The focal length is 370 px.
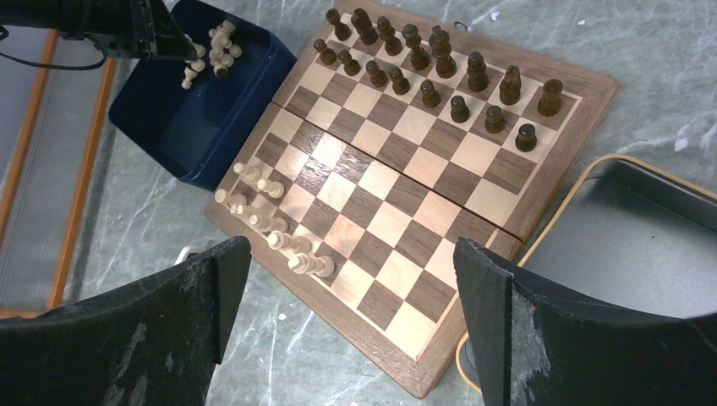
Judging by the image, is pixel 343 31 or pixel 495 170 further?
pixel 343 31

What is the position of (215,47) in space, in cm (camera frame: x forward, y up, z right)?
(44.9, 18.9, -18.5)

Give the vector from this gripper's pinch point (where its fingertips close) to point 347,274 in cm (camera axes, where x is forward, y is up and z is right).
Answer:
(17.0, -4.5, -0.9)

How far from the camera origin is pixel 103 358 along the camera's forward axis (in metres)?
0.067

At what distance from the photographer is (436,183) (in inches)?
12.16

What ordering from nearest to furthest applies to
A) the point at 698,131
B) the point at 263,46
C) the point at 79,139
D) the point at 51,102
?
the point at 698,131 → the point at 263,46 → the point at 79,139 → the point at 51,102

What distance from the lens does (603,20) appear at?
316 millimetres

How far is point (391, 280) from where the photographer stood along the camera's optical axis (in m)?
0.304

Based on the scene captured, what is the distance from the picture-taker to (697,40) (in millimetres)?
287

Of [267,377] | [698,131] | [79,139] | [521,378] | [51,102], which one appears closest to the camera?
[521,378]

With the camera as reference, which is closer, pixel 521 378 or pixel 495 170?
pixel 521 378

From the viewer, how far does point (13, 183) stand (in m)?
0.565

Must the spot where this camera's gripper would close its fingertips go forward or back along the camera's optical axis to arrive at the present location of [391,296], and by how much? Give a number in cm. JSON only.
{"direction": "forward", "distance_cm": 15.2}

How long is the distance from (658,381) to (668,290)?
0.877ft

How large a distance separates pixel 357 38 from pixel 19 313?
571mm

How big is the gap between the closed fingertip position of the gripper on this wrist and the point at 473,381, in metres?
0.154

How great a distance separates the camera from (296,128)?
37.7cm

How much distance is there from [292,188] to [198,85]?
0.781ft

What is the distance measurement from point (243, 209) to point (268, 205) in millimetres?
37

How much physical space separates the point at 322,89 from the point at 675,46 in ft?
1.000

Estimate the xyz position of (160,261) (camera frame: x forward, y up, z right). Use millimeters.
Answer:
(435, -72, -245)

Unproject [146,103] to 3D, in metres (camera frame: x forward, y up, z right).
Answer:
(0.478, 0.128, -0.287)

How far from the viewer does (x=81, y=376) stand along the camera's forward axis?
0.204ft

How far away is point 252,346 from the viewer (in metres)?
0.365

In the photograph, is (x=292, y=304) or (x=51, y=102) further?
(x=51, y=102)

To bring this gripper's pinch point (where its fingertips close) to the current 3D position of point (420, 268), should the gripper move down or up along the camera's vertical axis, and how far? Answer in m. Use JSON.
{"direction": "down", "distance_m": 0.036}

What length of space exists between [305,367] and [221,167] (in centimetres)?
22.1
